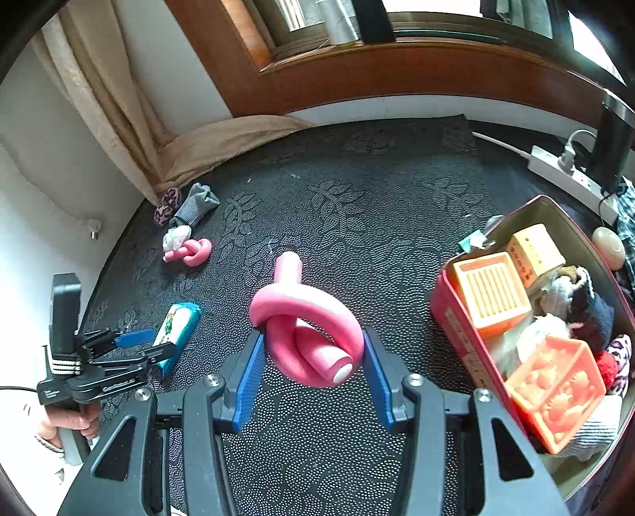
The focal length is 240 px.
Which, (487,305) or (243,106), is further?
(243,106)

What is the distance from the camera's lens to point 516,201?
222mm

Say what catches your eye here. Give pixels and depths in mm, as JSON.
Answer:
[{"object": "knotted pink foam tube", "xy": [308, 337], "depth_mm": 107}, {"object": "red tin", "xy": [457, 322], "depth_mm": 152}]

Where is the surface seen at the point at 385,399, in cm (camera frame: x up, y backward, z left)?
(-4.2, -7.0, -2.4)

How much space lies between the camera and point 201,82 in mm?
377

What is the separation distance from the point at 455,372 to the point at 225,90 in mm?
612

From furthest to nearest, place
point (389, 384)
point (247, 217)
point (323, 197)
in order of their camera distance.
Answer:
point (247, 217)
point (323, 197)
point (389, 384)

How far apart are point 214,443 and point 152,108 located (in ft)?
2.319

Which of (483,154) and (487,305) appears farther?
(483,154)

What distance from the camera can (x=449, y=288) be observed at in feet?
0.486

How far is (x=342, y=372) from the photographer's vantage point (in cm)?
9.6

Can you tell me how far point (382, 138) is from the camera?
0.357 meters

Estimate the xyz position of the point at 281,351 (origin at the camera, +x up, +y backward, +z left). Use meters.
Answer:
(-0.036, -0.106, 0.014)

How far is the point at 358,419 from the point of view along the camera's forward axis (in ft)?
0.570

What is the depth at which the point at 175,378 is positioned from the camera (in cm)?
25.1

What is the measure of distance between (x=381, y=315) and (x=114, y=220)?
0.735m

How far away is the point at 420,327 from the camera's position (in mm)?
198

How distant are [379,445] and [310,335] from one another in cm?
13.5
